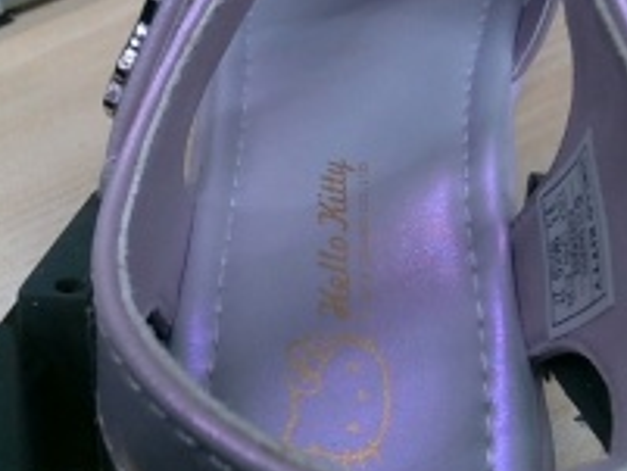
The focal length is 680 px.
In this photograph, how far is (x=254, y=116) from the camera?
11.3cm

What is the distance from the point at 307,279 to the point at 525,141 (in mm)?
62

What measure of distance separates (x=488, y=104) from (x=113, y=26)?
94mm

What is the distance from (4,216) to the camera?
0.133 metres

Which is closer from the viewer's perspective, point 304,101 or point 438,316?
point 438,316

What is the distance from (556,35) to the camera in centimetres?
15.1

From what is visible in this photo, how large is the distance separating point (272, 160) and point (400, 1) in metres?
0.045

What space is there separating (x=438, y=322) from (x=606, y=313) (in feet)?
0.069

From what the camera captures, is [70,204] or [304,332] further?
[70,204]

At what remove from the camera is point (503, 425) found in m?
0.081

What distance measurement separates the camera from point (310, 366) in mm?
86

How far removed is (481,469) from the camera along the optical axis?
0.078 meters

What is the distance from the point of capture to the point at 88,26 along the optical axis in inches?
6.22

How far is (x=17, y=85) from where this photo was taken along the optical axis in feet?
0.490

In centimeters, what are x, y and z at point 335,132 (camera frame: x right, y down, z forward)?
(0.3, -1.7, 10.8)

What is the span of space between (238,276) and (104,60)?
83 mm

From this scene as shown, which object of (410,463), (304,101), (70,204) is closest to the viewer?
(410,463)

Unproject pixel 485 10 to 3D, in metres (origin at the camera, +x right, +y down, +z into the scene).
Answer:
(0.031, -0.041, 0.121)

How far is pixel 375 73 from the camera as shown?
116 mm

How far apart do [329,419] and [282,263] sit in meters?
0.023

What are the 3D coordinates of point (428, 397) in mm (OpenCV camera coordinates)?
(14, 19, 83)

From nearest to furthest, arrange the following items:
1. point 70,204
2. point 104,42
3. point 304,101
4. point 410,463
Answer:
point 410,463, point 304,101, point 70,204, point 104,42
